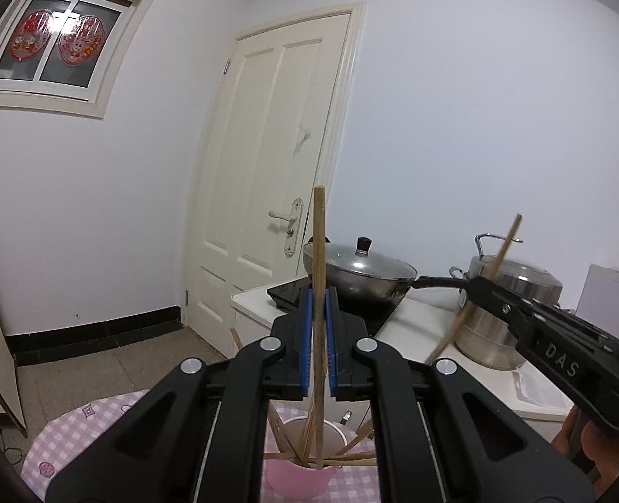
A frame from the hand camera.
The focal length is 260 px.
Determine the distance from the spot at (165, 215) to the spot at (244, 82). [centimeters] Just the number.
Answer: 93
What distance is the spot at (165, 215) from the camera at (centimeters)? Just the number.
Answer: 141
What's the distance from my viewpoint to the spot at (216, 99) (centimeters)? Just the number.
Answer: 133
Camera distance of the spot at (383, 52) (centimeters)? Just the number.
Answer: 80
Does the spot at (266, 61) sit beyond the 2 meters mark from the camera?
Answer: no
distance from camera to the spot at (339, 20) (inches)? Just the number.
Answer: 34
